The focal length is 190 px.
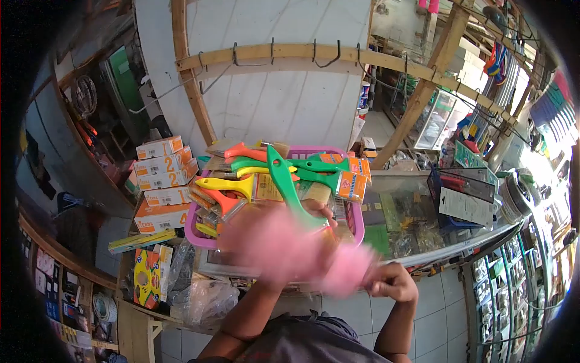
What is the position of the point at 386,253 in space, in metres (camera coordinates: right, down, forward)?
(0.344, 0.269, 0.652)

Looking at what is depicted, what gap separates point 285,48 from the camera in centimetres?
35.8

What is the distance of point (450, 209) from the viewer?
1.496ft

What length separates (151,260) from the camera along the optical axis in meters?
0.412

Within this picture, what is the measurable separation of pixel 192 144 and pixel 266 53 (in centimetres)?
48.1

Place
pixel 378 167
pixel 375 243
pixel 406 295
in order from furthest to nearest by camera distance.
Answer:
pixel 378 167
pixel 375 243
pixel 406 295

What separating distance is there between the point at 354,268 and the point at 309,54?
46.2 cm

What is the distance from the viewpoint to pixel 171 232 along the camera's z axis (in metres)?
0.525

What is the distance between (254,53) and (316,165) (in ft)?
1.058

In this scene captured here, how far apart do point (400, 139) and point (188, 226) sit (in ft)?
2.396

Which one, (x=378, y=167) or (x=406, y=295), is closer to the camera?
(x=406, y=295)

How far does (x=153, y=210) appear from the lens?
51.3cm

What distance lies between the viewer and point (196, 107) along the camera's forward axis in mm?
488

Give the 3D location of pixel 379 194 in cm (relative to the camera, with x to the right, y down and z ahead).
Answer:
(35.5, 3.9, 78.1)

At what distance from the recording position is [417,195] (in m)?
0.766

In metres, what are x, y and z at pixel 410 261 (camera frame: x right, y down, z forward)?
(0.345, 0.235, 0.471)

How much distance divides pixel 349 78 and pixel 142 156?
778 mm

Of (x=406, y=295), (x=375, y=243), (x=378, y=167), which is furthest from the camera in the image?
(x=378, y=167)

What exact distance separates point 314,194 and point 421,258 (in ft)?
1.408

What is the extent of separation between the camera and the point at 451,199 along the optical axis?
46.4 cm

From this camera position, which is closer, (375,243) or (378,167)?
(375,243)

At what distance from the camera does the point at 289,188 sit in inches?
9.80
